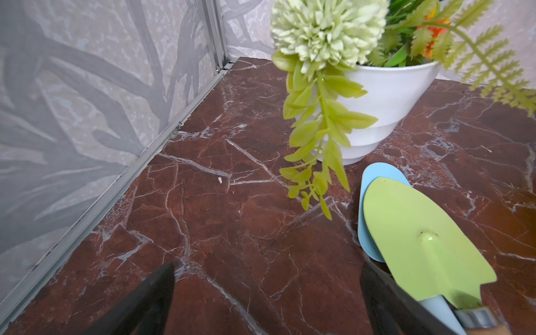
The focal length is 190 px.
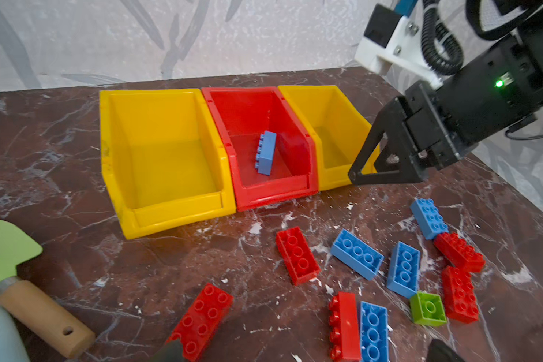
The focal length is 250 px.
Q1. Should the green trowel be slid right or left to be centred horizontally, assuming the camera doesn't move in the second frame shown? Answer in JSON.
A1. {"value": "right"}

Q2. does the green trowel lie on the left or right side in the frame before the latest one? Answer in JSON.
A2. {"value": "right"}

